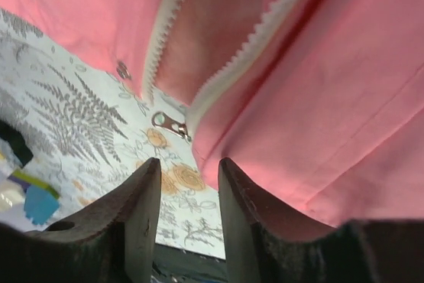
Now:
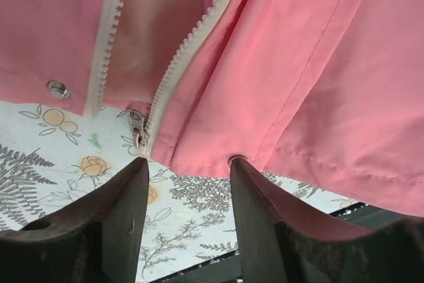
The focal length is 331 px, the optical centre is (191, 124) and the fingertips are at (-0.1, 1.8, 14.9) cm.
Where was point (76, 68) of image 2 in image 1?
[135, 57]
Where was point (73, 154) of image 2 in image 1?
[142, 121]
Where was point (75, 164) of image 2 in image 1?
[142, 130]
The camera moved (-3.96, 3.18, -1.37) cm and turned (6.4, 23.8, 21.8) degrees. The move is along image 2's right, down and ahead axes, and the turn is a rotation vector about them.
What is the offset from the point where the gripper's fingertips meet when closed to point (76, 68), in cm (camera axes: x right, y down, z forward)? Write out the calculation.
Match in image 1: (135, 57)
Lens distortion: small
With the camera's turn undone = (135, 57) rotated by (-6.4, -23.8, -21.8) degrees = (-41, 145)
Parallax in x = -41 − 76 = -117 px
Pixels from centre = -41 − 191 = -232 px
Depth = (focal length × move right − pixels from centre × move ahead) ÷ parallax = (331 × (-3.96) − (-232) × (-1.37)) ÷ (-117) = (-1310.76 − 317.84) ÷ (-117) = -1628.6 ÷ (-117) = 13.9 cm
Right of the camera = (x − centre x) × depth ÷ focal length = (76 − 191) × 13.9 ÷ 331 = -4.8 cm
Down from the camera = (y − centre y) × depth ÷ focal length = (68 − 124) × 13.9 ÷ 331 = -2.4 cm
Offset = (right, down, depth) − fingertips = (-4.8, -2.4, 13.9) − (-0.1, 1.8, 14.9) = (-4.7, -4.2, -1.0) cm
Is that point where the fingertips would close? no
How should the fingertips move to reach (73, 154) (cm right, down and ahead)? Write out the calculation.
Match in image 1: (142, 121)
Lens distortion: small
With the camera's turn undone = (142, 121) rotated by (-6.4, -23.8, -21.8) degrees = (-4, 211)
Parallax in x = -4 − 73 = -77 px
Pixels from centre = -4 − 191 = -195 px
Depth = (focal length × move right − pixels from centre × move ahead) ÷ parallax = (331 × (-3.96) − (-195) × (-1.37)) ÷ (-77) = (-1310.76 − 267.15) ÷ (-77) = -1577.91 ÷ (-77) = 20.5 cm
Right of the camera = (x − centre x) × depth ÷ focal length = (73 − 191) × 20.5 ÷ 331 = -7.3 cm
Down from the camera = (y − centre y) × depth ÷ focal length = (154 − 124) × 20.5 ÷ 331 = 1.9 cm
Offset = (right, down, depth) − fingertips = (-7.3, 1.9, 20.5) − (-0.1, 1.8, 14.9) = (-7.2, 0.1, 5.6) cm
Is that point where the fingertips would close? no
